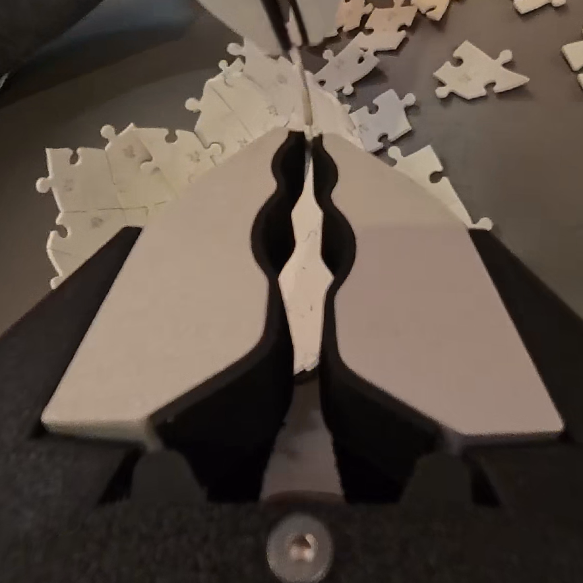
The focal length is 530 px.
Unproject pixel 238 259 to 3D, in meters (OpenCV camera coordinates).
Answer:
(-0.009, -0.006, 0.088)

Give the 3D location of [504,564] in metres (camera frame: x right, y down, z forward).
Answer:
(0.020, 0.024, 0.054)

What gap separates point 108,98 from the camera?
1.164 feet

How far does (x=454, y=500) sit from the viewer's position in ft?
0.202

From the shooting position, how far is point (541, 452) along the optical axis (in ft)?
0.216

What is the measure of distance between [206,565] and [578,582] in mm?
33

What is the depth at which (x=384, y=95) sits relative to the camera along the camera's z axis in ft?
0.795

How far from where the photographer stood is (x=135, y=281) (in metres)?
0.085

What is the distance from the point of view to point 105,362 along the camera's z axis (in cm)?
7.4

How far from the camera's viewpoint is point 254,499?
0.217 meters

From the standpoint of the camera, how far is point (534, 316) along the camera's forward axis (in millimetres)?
80

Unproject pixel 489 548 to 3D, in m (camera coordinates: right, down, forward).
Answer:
(0.018, 0.023, 0.055)

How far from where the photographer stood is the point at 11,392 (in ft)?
0.235
